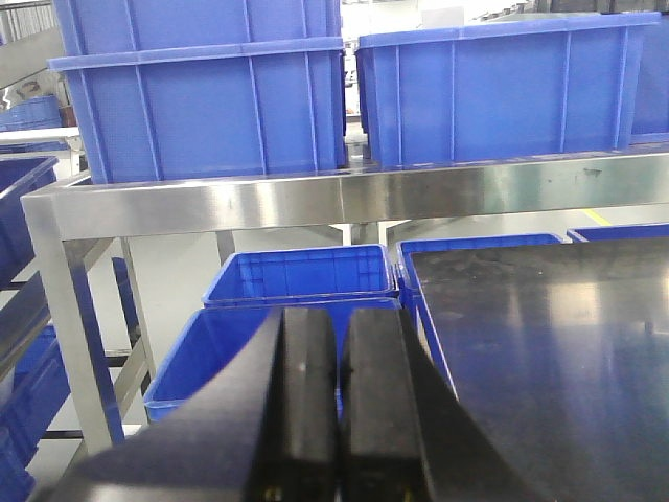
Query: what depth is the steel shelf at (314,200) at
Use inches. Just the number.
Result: 24.1
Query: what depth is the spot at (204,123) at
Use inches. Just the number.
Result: 25.2
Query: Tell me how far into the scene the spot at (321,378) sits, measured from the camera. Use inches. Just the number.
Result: 3.8
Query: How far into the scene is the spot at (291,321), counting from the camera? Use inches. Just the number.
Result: 4.4
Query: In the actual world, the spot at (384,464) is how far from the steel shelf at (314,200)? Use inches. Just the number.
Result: 21.4
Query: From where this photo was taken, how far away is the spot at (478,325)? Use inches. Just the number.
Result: 17.8
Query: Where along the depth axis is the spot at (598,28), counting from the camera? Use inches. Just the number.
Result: 24.1
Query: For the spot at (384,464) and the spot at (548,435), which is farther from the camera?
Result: spot at (548,435)
